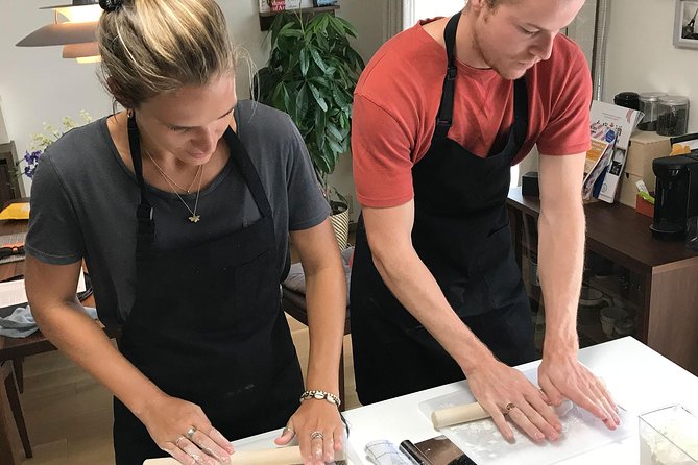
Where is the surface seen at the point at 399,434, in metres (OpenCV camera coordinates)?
(0.08, 0.33, 1.15)

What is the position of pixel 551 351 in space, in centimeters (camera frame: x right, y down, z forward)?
(37, 22, 129)

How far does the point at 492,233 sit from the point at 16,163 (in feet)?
9.78

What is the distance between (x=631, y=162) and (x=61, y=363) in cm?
253

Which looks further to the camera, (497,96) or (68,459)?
(68,459)

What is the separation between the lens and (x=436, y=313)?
129 cm

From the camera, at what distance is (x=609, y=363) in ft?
4.36

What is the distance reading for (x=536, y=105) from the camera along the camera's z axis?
141 cm

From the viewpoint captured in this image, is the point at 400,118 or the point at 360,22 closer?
the point at 400,118

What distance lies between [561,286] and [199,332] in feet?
2.33

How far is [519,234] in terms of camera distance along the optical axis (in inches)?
102

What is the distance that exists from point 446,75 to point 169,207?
0.56m

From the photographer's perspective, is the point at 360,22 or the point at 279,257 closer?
the point at 279,257

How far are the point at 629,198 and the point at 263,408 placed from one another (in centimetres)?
160

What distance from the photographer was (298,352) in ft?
10.1

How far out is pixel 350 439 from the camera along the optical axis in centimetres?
114

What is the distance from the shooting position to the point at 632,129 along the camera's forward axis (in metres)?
2.35

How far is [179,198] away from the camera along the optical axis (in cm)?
117

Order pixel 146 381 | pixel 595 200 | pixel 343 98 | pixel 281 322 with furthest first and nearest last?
pixel 343 98 > pixel 595 200 > pixel 281 322 > pixel 146 381

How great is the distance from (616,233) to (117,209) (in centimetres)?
161

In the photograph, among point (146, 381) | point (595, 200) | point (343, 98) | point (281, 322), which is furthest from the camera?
point (343, 98)

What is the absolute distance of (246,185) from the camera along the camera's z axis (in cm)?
120

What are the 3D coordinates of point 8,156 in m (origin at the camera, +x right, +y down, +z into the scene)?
(-1.78, -0.40, 3.73)
